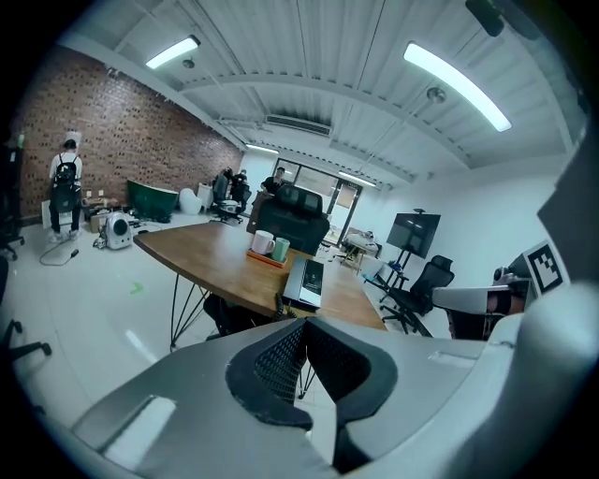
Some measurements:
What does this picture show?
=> A fisheye view from a gripper shows a workshop-like office with a wooden table holding two cups, several office chairs, a screen on a stand and a few people in the background.
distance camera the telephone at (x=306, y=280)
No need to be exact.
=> 43 cm
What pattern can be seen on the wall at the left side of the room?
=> It has a brick pattern in reddish-brown tones.
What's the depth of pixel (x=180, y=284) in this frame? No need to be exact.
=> 106 cm
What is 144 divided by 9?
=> 16
